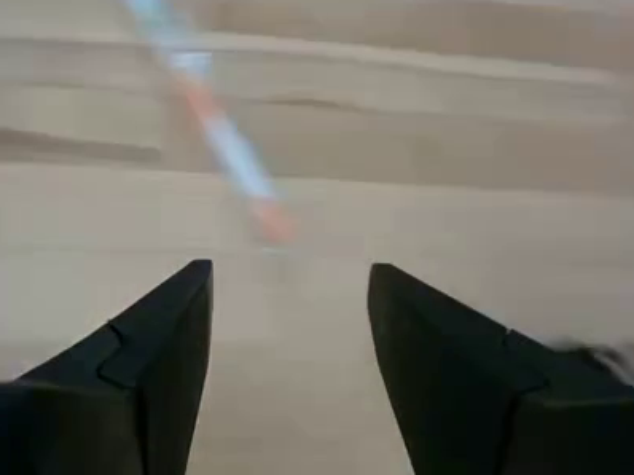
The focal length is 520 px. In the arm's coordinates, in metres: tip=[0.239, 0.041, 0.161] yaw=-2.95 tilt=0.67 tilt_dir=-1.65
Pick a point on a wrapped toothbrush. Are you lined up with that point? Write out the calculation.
Wrapped toothbrush: at (206, 117)
Where the gripper would land if lowered vertically: (193, 322)
Offset right in the picture ≈ 0.005 m
Offset up in the picture ≈ 0.120 m
Picture right, in the arm's axes = (cos(yaw), sin(yaw)) = (cos(-2.95), sin(-2.95)) = (-0.982, -0.190)
Picture up, in the arm's axes = (-sin(yaw), cos(yaw)) = (0.190, -0.982)
Move = offset right × picture right + offset up × picture up = 0.005 × (-0.982, -0.190) + 0.120 × (0.190, -0.982) = (0.018, -0.119) m
Target = tip + move = (0.239, 0.041) + (0.018, -0.119) = (0.257, -0.078) m
Distance to move = √(0.018² + (-0.119)²) = 0.120 m
Lined up (within 0.02 m)? 0.120 ≥ 0.02, so no
